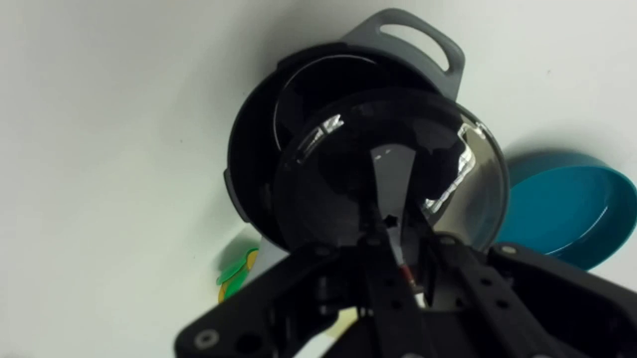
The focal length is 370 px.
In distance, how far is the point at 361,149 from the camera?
16.7cm

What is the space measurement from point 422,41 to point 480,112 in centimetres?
6.6

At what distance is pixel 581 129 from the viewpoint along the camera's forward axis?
10.09 inches

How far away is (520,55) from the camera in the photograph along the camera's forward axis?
0.757 ft

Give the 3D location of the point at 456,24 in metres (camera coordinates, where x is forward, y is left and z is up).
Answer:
(0.221, -0.082, 0.095)

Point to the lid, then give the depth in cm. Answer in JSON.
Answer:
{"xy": [462, 199], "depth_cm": 17.3}

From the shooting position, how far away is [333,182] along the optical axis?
0.573ft

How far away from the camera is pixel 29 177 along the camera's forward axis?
283 millimetres

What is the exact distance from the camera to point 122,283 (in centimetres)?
34.2

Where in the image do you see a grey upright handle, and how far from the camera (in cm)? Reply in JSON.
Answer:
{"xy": [393, 169], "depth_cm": 16.5}

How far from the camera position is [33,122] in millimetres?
258

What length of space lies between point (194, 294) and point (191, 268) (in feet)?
0.112

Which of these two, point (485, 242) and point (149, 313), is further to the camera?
point (149, 313)

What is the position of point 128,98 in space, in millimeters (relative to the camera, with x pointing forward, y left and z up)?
(248, 131, 56)

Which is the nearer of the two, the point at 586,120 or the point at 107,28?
the point at 107,28

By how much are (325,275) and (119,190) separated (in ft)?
0.776

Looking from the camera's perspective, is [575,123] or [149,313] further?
[149,313]

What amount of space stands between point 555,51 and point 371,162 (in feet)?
0.515

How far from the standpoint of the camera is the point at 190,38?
227 mm
